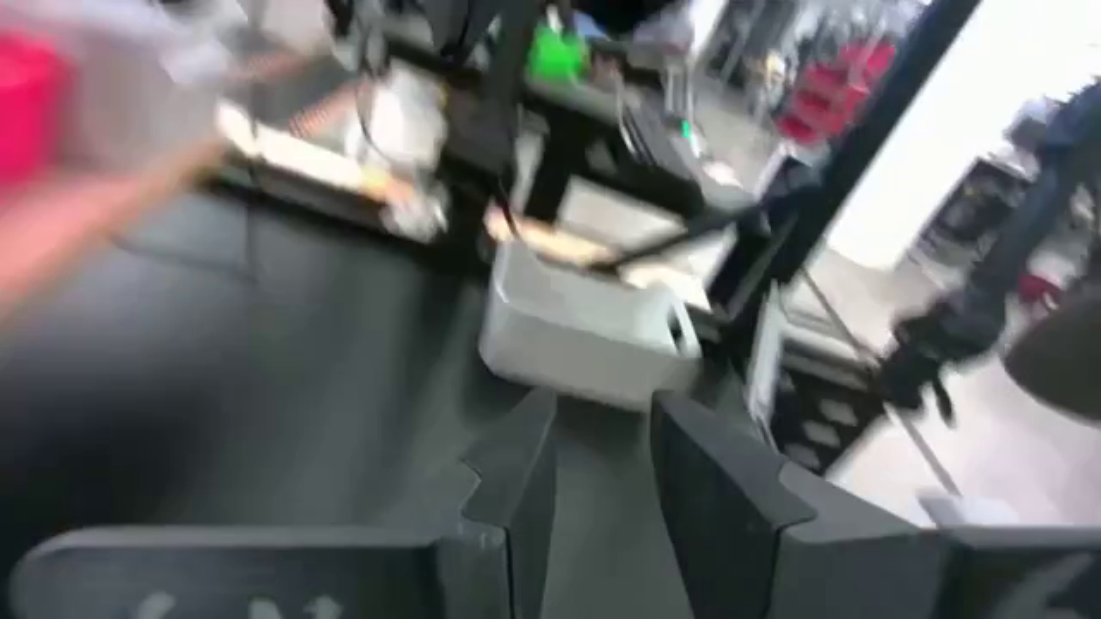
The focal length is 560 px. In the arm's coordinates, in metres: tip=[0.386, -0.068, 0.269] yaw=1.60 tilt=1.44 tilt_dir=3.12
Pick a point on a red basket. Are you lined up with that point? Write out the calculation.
Red basket: pixel (31, 67)
Spot straight below the gripper: below the picture
Error right in the picture ≈ -0.247 m
Error up in the picture ≈ 0.182 m
Picture right, in the arm's axes = (cos(yaw), sin(yaw)) = (cos(1.60), sin(1.60)) = (-0.029, 1.000)
Picture up, in the arm's axes = (-sin(yaw), cos(yaw)) = (-1.000, -0.029)
Move = error right × picture right + error up × picture up = -0.247 × (-0.029, 1.000) + 0.182 × (-1.000, -0.029) = (-0.175, -0.252) m
New position = tip + move = (0.386, -0.068) + (-0.175, -0.252) = (0.211, -0.320) m
Distance to move = √((-0.175)² + (-0.252)²) = 0.307 m
Lined up (within 0.02 m)? 0.307 ≥ 0.02, so no
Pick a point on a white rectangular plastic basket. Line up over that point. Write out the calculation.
White rectangular plastic basket: pixel (587, 336)
Spot straight below the gripper: below the picture
Error right in the picture ≈ 0.077 m
Error up in the picture ≈ 0.324 m
Picture right, in the arm's axes = (cos(yaw), sin(yaw)) = (cos(1.60), sin(1.60)) = (-0.029, 1.000)
Picture up, in the arm's axes = (-sin(yaw), cos(yaw)) = (-1.000, -0.029)
Move = error right × picture right + error up × picture up = 0.077 × (-0.029, 1.000) + 0.324 × (-1.000, -0.029) = (-0.326, 0.068) m
New position = tip + move = (0.386, -0.068) + (-0.326, 0.068) = (0.060, 0.000) m
Distance to move = √((-0.326)² + 0.068²) = 0.333 m
Lined up before the move (within 0.02 m)? 0.333 ≥ 0.02, so no
